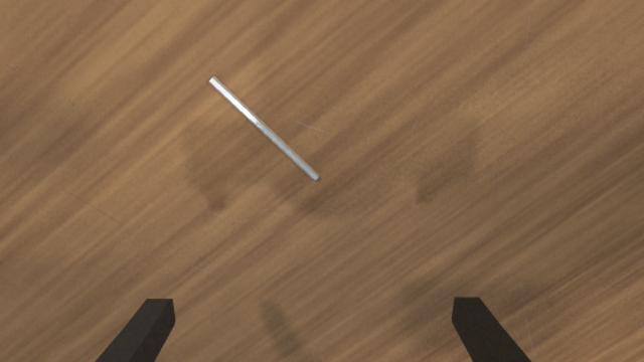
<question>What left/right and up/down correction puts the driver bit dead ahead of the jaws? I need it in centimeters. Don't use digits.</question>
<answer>Two centimetres left / five centimetres up</answer>
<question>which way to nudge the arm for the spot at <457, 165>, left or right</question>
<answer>Right</answer>
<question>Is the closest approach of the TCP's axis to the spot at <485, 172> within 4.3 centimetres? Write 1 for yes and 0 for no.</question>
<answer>0</answer>
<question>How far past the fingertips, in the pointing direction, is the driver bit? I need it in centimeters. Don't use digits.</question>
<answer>Six centimetres</answer>
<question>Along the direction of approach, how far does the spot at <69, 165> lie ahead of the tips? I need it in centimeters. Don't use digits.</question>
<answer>Six centimetres</answer>
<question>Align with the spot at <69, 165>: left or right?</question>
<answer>Left</answer>
